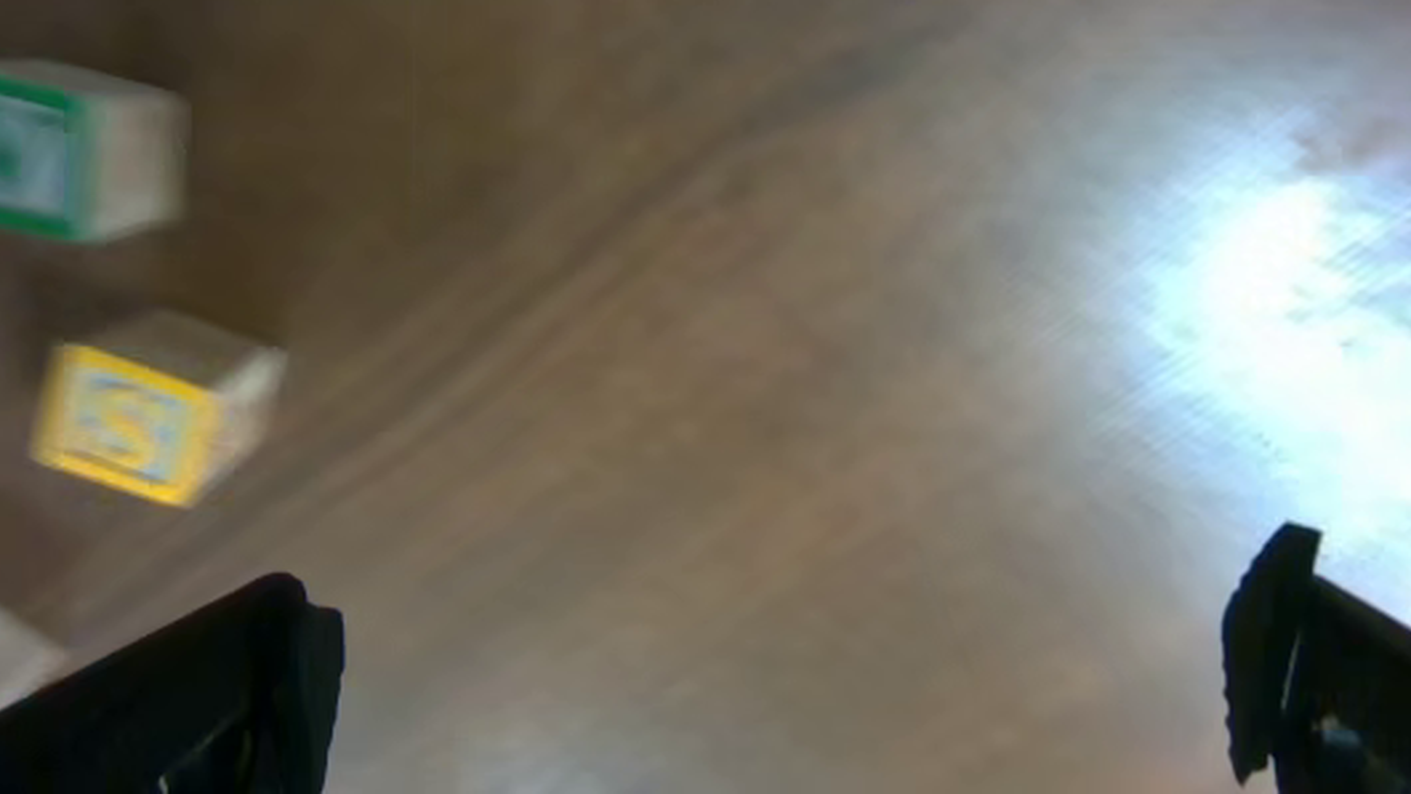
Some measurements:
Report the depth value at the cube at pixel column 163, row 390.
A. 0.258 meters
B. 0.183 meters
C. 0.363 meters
B. 0.183 meters

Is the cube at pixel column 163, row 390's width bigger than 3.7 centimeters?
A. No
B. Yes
B. Yes

